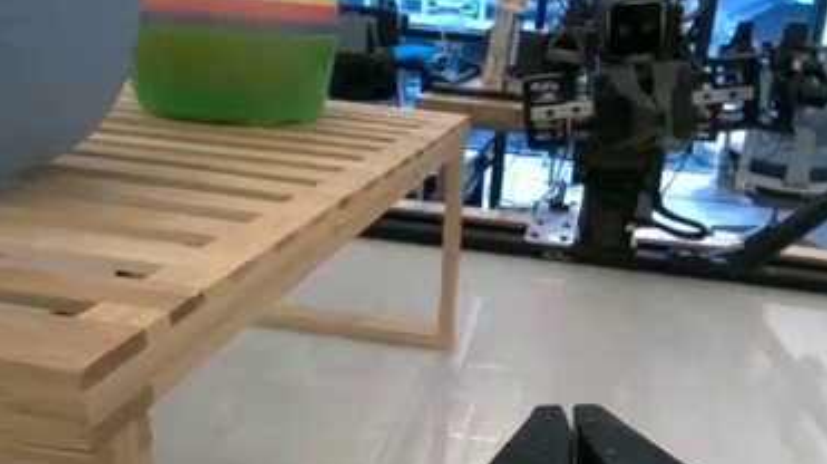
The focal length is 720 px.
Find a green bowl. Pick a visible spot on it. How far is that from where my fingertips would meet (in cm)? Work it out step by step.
Where the fingertips would meet: pixel (568, 440), depth ≈ 11.0 cm
Green bowl: pixel (219, 72), depth ≈ 36.6 cm
Ahead = object depth - fingertip depth = 36.6 - 11.0 = 25.6 cm
Right of the fingertips ≈ -15.4 cm
Down from the fingertips ≈ -14.2 cm
Straight-line distance = √(ahead² + right² + down²) = √(25.6² + (-15.4)² + (-14.2)²) = 33.1 cm
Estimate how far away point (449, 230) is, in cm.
54.0
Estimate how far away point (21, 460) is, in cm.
15.2
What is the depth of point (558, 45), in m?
0.589
